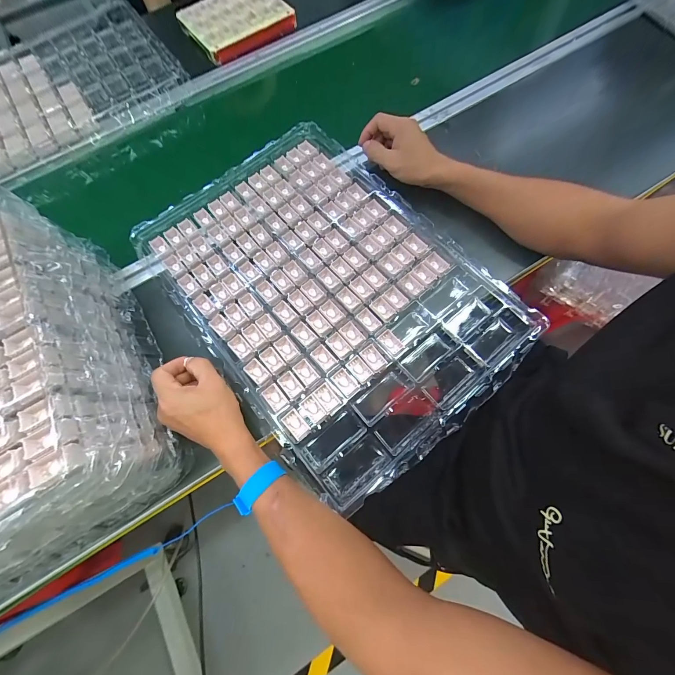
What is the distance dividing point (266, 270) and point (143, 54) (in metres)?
0.612

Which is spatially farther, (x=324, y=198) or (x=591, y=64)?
(x=591, y=64)

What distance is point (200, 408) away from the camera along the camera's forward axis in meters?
0.326

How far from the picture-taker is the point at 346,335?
401 mm

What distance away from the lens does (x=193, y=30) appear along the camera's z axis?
642mm

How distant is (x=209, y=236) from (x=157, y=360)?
201 mm

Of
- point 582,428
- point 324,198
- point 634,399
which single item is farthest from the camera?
point 324,198

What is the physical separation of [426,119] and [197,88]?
0.464 meters

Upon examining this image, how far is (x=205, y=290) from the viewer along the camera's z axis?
42.9 centimetres

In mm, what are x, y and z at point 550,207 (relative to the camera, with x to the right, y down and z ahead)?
(274, -168, 382)

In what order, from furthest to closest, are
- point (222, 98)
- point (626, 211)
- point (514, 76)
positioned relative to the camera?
point (222, 98) > point (514, 76) > point (626, 211)

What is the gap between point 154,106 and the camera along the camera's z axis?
56.7 cm

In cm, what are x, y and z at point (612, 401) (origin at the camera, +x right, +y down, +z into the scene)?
(21.3, 5.0, 22.9)

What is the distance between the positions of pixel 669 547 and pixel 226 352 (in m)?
0.404

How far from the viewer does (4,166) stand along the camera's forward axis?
21.07 inches

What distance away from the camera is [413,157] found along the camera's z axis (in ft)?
1.388

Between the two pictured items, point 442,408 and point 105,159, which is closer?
point 442,408

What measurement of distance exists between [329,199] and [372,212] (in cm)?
7.3

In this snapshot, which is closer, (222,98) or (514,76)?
(514,76)

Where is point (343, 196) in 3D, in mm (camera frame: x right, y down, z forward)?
(9, -222, 465)

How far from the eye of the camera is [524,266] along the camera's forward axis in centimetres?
42.4

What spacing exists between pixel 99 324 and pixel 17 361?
0.260ft

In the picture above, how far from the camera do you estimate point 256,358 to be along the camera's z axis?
1.293 feet
